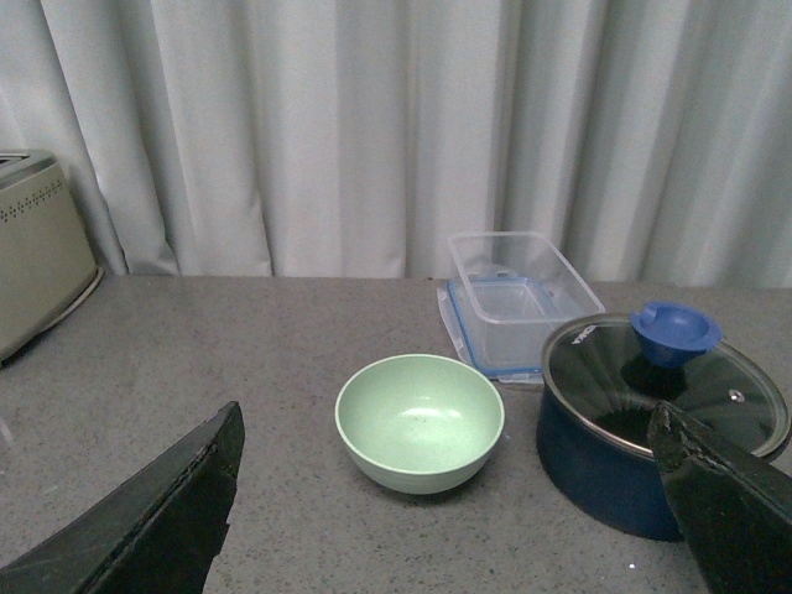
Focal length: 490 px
Along the approach axis, how far is the lidded pot near (594, 458) ahead of the jaws?
1. 79 mm
2. 169 mm
2
Before grasping the lidded pot near (594, 458), should you move the gripper right?
1. Yes
2. No
1
State the up/down offset of the lidded pot near (594, 458) from the gripper's pointing line in the gripper frame.
1. up: 198 mm
2. down: 198 mm
2
